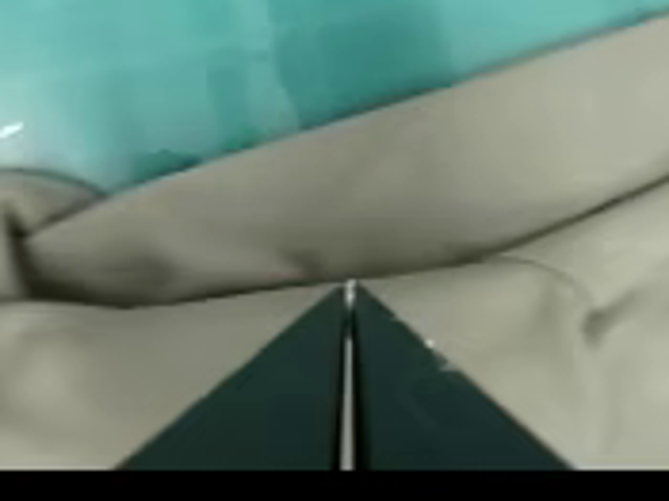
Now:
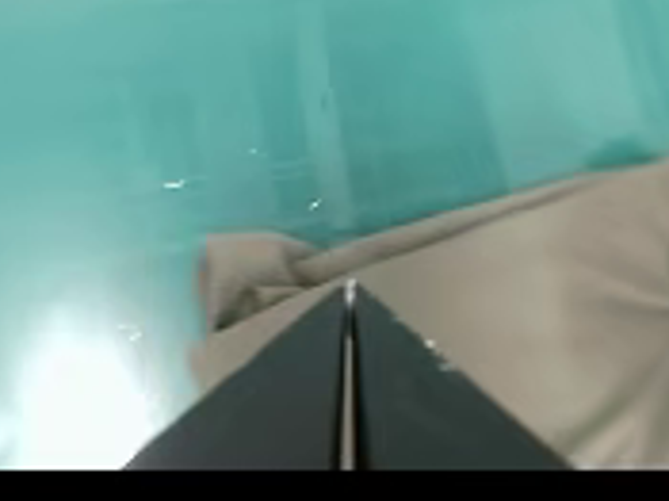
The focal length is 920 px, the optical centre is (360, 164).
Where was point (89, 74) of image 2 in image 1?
out of view
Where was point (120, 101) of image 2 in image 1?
out of view
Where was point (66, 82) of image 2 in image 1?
out of view
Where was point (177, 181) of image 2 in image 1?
out of view
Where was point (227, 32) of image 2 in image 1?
out of view
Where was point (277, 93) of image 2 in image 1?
out of view
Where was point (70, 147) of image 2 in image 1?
out of view
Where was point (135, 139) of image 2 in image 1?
out of view
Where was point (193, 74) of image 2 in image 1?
out of view
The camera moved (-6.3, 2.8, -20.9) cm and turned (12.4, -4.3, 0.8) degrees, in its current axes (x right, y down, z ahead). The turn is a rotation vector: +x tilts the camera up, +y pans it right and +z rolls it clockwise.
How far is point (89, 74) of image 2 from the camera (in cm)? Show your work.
Match in image 1: out of view, so can't triangulate
Depth ≈ 51.8 cm
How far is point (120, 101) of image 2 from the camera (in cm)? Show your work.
Match in image 1: out of view, so can't triangulate
Depth ≈ 51.6 cm
